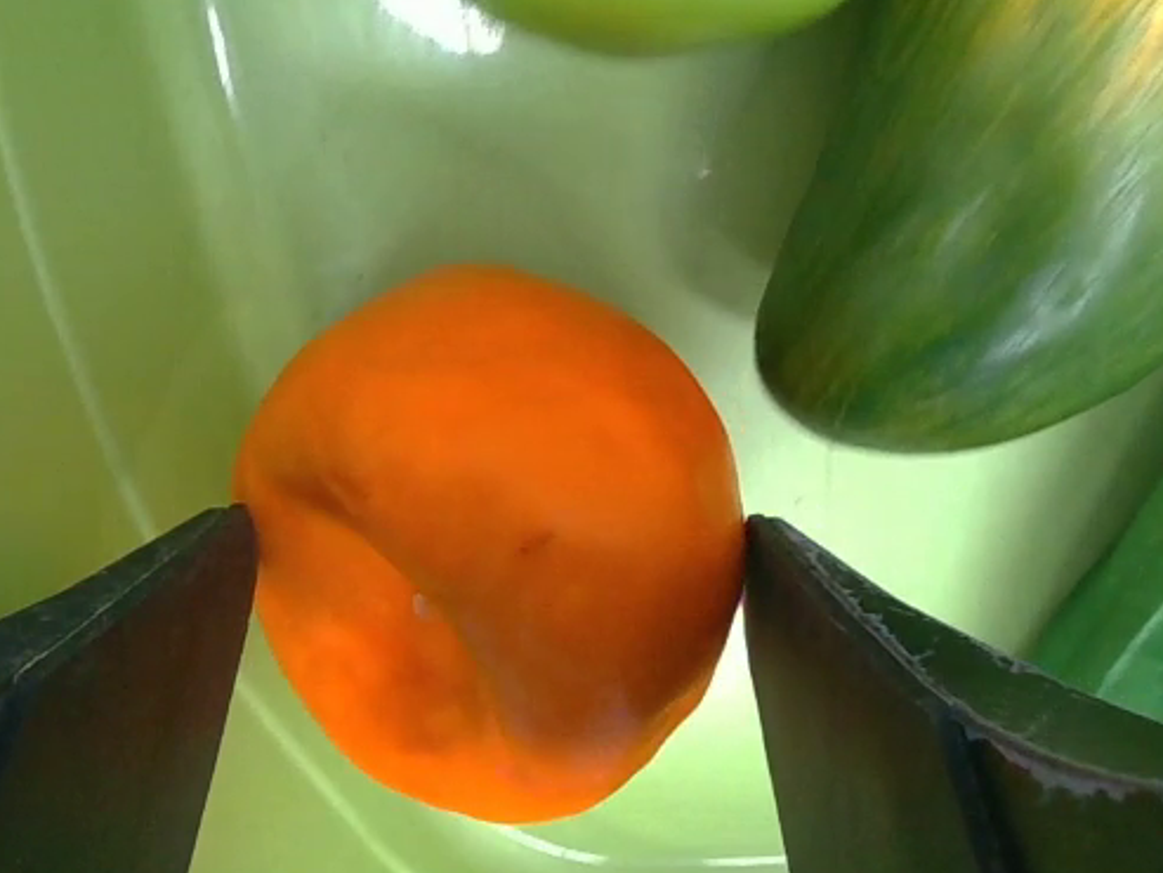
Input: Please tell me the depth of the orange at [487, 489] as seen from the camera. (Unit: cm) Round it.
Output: 12 centimeters, roughly.
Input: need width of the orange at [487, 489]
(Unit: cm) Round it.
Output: I'd put it at 7 centimeters.
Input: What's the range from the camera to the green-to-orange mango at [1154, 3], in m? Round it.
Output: 0.11 meters or so.
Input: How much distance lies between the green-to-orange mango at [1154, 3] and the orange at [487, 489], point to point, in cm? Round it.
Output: Straight line: 9 centimeters.
